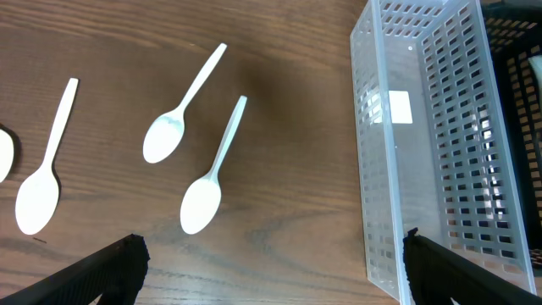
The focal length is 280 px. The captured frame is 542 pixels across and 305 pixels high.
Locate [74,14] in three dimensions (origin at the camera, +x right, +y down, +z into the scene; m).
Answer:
(-0.237, -0.165, 0.325)

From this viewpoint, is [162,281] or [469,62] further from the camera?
[469,62]

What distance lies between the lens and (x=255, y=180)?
0.316 meters

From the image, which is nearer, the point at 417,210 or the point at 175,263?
the point at 175,263

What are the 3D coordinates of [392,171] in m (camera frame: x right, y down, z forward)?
(0.110, 0.017, 0.253)

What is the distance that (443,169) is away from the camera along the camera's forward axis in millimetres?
340

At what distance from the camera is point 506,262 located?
0.865 ft

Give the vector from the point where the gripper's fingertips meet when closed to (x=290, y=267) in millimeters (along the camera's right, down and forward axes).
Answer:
(19, 92, 206)

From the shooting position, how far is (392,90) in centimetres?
36.8

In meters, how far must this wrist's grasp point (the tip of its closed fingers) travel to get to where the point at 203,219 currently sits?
0.214

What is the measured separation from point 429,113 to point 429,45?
0.094 m

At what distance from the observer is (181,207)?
294 millimetres

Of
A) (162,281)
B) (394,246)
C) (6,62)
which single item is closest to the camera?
(394,246)

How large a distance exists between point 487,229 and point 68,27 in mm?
518

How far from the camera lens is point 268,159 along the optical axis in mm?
323

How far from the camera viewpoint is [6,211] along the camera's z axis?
270 mm

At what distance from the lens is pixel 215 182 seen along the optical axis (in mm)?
304

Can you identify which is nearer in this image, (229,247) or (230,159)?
(229,247)

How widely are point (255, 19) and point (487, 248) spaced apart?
1.245ft

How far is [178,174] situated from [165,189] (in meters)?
0.020

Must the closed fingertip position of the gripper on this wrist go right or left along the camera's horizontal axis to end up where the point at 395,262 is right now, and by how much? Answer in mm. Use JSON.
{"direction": "right", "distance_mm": 111}

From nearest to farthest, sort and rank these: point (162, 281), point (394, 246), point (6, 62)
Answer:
point (394, 246)
point (162, 281)
point (6, 62)

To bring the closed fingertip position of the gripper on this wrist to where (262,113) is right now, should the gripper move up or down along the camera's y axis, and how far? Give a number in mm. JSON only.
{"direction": "up", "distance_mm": 82}

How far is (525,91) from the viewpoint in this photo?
0.354 metres

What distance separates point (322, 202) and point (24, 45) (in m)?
0.383

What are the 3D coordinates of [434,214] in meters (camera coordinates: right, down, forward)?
(0.200, 0.077, 0.341)

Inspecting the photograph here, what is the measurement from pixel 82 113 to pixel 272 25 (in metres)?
0.251
